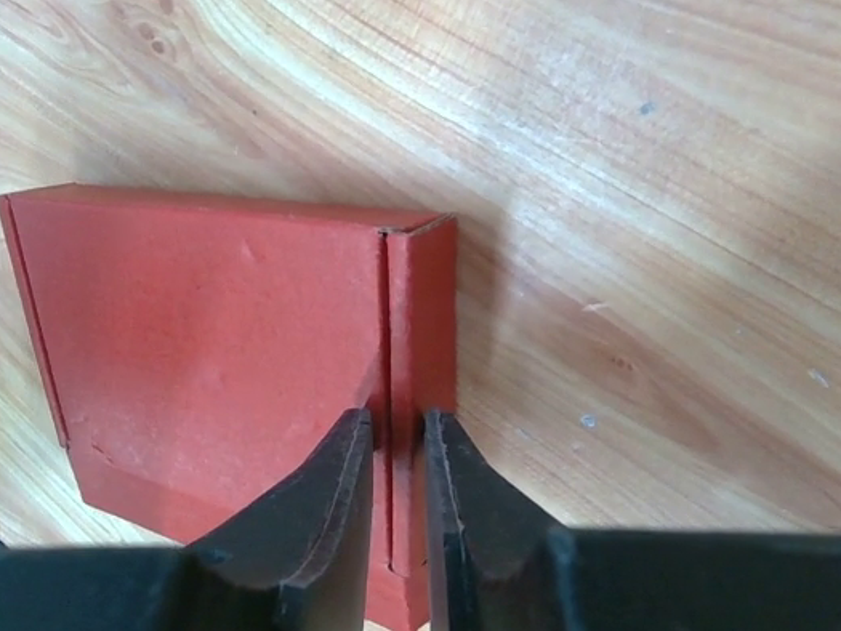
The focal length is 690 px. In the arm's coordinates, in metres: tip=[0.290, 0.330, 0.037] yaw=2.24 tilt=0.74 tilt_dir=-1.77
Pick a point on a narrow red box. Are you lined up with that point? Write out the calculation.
Narrow red box: at (237, 316)
Spot straight below the gripper: (427, 388)
Offset right in the picture ≈ -0.033 m
Offset up in the picture ≈ 0.021 m
Picture right, in the arm's axes = (cos(yaw), sin(yaw)) = (cos(2.24), sin(2.24)) = (-0.620, 0.784)
Picture up, in the arm's axes = (-sin(yaw), cos(yaw)) = (-0.784, -0.620)
Move = offset right × picture right + offset up × picture up = -0.033 × (-0.620, 0.784) + 0.021 × (-0.784, -0.620) = (0.004, -0.039) m
Target = tip + move = (0.290, 0.330) + (0.004, -0.039) = (0.294, 0.291) m
Length of the move = √(0.004² + (-0.039)²) = 0.039 m
Lined up (within 0.02 m)? 0.039 ≥ 0.02, so no
